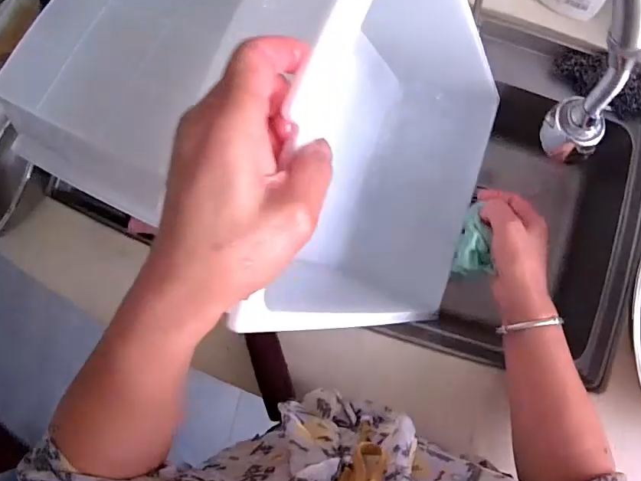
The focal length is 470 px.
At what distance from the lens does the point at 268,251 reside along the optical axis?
0.624 feet

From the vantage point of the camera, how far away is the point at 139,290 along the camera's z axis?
0.204m

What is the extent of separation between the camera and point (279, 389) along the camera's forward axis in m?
0.418

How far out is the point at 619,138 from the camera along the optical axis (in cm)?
60.8

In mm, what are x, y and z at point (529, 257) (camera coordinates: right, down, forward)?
(181, 16, 382)

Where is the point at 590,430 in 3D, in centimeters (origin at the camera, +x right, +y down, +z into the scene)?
(20.9, 16.1, 31.3)

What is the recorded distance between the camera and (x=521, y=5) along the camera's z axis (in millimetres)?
462

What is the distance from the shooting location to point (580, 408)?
12.82 inches

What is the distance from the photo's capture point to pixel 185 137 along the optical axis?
19.1 cm

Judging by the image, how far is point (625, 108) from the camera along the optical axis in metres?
0.452

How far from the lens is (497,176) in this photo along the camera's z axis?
0.642 metres

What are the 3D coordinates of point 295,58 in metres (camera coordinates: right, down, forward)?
(-0.014, -0.084, 0.210)
